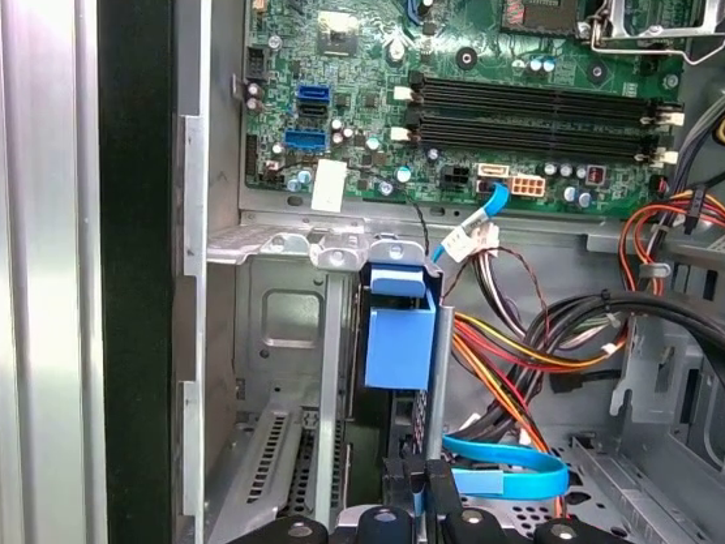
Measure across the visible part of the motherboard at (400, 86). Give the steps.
True size ≈ 24.2 cm
Endpoints: (247, 84), (677, 91)
Size in pixels = √((677 − 247)² + (91 − 84)²) = 430 px
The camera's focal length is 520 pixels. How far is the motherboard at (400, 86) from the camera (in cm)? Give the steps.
Distance from the camera = focal length × true size / size in pixels = 520 × 24.2 / 430 = 29.3 cm
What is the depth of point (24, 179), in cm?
30.1
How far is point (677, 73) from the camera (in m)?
0.291
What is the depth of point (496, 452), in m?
0.222
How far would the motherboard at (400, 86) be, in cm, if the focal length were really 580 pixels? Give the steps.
Distance from the camera = focal length × true size / size in pixels = 580 × 24.2 / 430 = 32.6 cm
